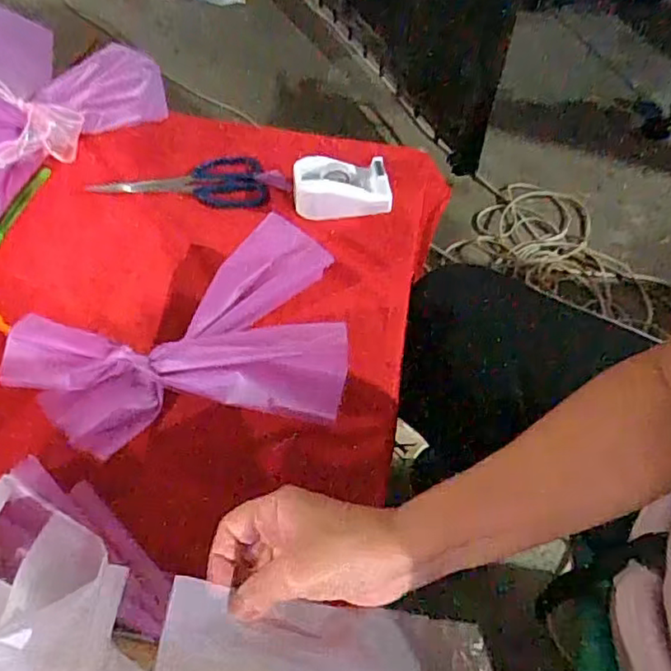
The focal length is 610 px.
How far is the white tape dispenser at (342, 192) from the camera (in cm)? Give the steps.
Edges: (293, 188), (391, 188)
Physical size parallel to the image plane ≈ 10.5 cm
Size in pixels = 391 - 293 = 98 px
Depth = focal length * physical size / size in pixels = 610 * 10.5 / 98 = 65.4 cm
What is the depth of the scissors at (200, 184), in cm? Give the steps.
Edges: (86, 188), (269, 188)
Physical size parallel to the image plane ≈ 19.4 cm
Size in pixels = 269 - 86 = 183 px
Depth = focal length * physical size / size in pixels = 610 * 19.4 / 183 = 64.7 cm
